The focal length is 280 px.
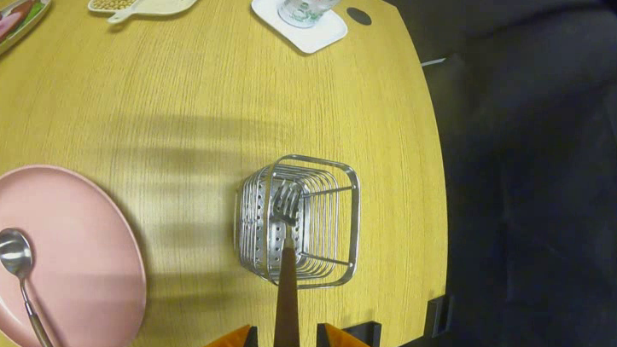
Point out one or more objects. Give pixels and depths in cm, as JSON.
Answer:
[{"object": "table", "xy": [186, 99], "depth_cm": 26.7}]

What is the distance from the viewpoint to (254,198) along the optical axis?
244 mm

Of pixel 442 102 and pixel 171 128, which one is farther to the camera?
pixel 442 102

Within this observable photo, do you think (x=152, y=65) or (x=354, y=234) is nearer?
(x=354, y=234)

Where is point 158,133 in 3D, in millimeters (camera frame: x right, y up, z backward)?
(-148, 52, -244)

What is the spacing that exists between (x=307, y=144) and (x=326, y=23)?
0.266 metres

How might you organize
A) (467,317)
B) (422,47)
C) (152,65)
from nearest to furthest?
(152,65), (467,317), (422,47)

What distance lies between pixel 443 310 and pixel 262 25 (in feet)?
1.933

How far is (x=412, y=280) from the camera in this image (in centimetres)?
36.4

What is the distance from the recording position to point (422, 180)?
424mm

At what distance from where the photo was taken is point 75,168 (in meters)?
0.192

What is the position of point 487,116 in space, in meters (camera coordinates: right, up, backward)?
(0.451, 0.186, -0.573)

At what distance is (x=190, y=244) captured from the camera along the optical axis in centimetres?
23.3

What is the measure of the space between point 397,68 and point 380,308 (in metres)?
0.472

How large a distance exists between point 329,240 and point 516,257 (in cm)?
54.7

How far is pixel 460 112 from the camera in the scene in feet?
2.109

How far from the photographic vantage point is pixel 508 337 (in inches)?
17.57

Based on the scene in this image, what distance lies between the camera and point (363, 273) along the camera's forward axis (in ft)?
1.054
